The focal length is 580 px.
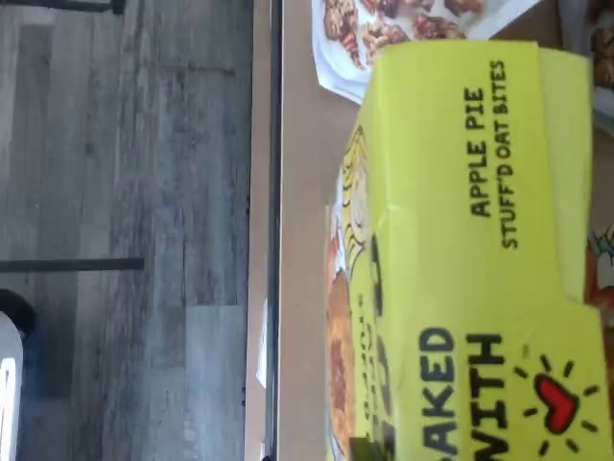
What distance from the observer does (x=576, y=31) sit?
29.4 centimetres

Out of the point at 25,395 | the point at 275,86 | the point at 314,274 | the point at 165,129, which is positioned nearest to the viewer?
the point at 314,274

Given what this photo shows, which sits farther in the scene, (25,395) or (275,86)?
(25,395)

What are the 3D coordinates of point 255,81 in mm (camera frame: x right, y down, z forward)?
(-101, -272, 987)

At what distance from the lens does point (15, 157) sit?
0.976 meters

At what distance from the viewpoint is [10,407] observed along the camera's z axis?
25.21 inches

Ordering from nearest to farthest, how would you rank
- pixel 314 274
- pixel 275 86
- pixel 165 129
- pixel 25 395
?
pixel 314 274, pixel 275 86, pixel 25 395, pixel 165 129

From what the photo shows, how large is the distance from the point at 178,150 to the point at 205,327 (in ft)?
1.022

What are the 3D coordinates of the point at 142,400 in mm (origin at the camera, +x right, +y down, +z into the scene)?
(-277, 254, 933)

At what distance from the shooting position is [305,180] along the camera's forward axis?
277 millimetres

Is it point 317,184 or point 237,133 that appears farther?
point 237,133

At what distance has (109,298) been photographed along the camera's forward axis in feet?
3.131

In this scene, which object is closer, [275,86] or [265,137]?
[275,86]

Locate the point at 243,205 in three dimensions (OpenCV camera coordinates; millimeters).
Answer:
(-127, -63, 1016)

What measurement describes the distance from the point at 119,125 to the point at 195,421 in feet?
1.696

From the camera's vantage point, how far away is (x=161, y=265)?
97.6 centimetres

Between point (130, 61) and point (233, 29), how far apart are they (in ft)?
0.640

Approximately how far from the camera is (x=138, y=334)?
95.0cm

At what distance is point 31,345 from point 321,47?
83.5cm

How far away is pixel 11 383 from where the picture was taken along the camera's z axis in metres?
0.655

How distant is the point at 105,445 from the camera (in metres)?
0.913

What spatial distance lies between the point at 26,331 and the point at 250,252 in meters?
0.343

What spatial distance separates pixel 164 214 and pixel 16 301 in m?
0.268
